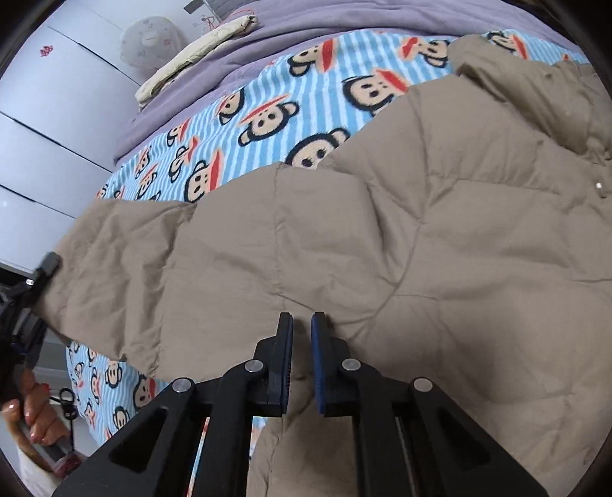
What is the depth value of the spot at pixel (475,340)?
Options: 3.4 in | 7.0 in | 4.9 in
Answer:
3.4 in
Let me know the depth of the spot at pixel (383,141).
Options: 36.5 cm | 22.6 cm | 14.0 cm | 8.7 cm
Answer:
14.0 cm
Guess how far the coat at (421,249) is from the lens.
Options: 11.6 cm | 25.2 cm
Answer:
11.6 cm
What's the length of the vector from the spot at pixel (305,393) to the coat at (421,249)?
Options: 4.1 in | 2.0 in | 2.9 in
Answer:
4.1 in
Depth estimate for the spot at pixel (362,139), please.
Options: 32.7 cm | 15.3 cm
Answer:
15.3 cm
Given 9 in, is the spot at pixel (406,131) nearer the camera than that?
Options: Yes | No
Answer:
Yes
